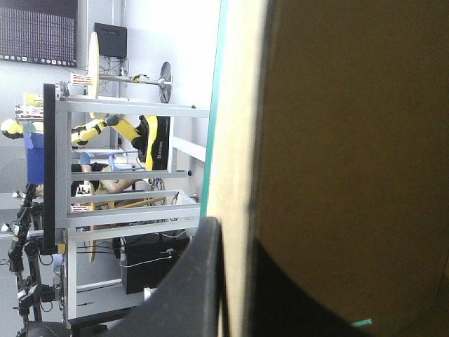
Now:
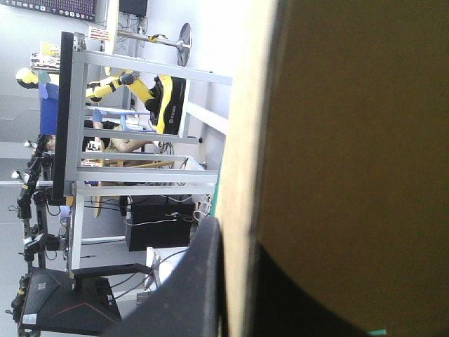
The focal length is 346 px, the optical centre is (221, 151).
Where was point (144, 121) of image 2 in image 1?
[132, 159]
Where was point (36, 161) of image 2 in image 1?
[25, 212]
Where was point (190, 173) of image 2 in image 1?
[182, 207]
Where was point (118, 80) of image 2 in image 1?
[103, 122]
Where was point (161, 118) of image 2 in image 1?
[148, 155]
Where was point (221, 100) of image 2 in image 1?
[206, 132]
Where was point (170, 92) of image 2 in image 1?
[155, 129]
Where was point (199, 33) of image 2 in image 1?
[179, 70]
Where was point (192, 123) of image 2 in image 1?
[180, 157]
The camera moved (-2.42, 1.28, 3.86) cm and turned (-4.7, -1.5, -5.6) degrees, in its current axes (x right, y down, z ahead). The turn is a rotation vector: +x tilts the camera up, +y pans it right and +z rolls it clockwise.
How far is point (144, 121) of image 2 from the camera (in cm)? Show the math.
Same point in image 1: (132, 159)
Lens distortion: small
Corrected for the turn = (132, 159) rotated by (4.7, 1.5, 5.6) degrees = (142, 122)
Shift in x = 142 - 144 = -2 px, too small to triangulate
Depth: about 439.0 cm
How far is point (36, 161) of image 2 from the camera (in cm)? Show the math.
Same point in image 1: (25, 212)
Lens distortion: small
Corrected for the turn = (25, 212) rotated by (4.7, 1.5, 5.6) degrees = (35, 164)
Shift in y = 164 - 161 = 3 px, too small to triangulate
Depth: about 226.7 cm
